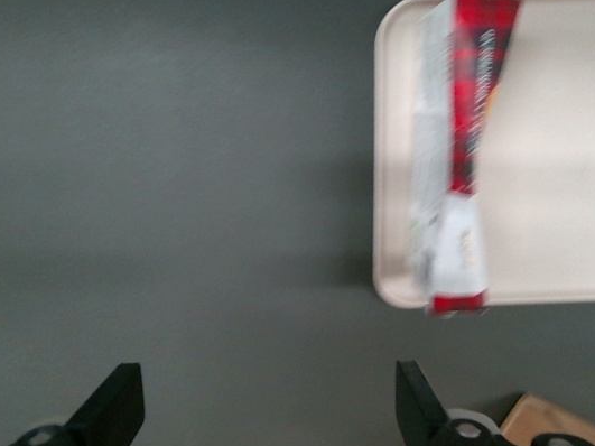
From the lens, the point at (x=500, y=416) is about 454 millimetres away.
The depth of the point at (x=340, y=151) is 379 millimetres.
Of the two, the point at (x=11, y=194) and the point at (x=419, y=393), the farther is the point at (x=11, y=194).
